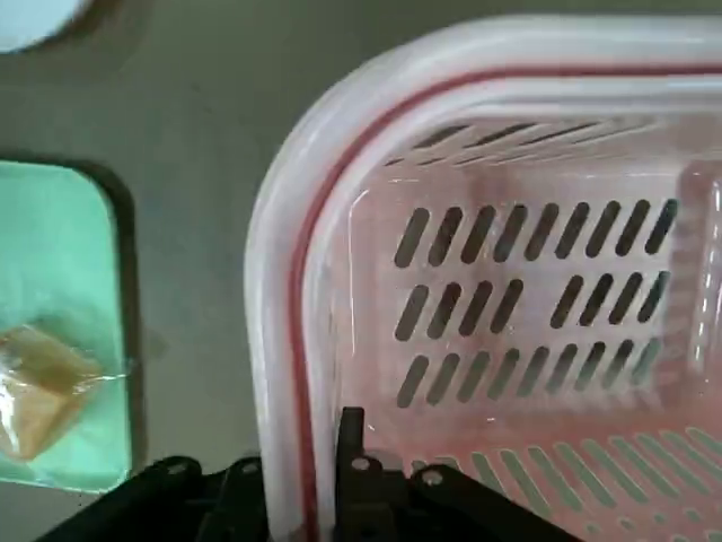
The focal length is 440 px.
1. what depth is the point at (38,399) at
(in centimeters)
I'd say 29.5 cm.
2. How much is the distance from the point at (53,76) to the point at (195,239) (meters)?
0.140 m
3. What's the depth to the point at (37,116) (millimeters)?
Depth: 297 mm.
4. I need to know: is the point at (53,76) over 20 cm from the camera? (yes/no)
Yes
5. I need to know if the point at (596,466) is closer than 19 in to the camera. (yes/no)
Yes
